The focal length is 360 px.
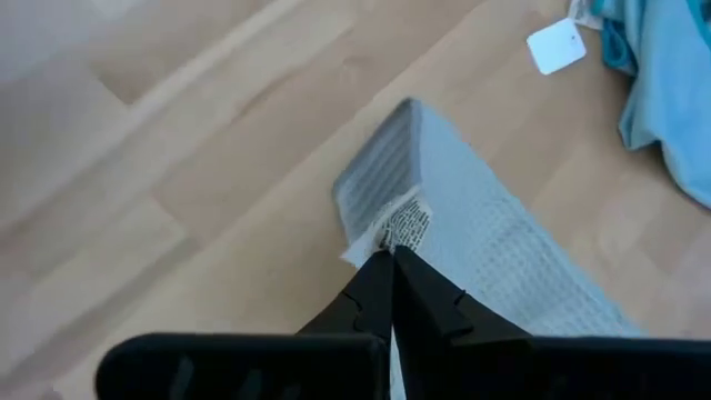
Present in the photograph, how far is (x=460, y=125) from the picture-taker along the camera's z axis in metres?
0.278

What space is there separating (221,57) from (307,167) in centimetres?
9.2

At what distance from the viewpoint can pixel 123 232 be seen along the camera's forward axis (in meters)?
0.214

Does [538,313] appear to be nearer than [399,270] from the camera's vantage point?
No

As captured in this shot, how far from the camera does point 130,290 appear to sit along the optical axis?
0.211 m

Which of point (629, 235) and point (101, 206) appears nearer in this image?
point (101, 206)

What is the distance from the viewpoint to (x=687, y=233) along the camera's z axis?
32.6 centimetres

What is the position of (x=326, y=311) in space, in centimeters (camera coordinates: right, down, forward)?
(-0.6, 2.0, 6.7)

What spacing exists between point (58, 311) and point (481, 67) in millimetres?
331

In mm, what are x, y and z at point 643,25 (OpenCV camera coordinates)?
(232, -146, 290)

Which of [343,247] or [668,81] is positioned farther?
[668,81]

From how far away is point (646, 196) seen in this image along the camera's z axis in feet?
1.044

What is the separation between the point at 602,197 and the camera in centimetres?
30.6

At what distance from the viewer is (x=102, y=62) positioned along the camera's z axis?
0.723 ft

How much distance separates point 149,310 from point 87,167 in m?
0.093

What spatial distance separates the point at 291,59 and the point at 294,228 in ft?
0.386

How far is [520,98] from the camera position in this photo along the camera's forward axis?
29.5 centimetres
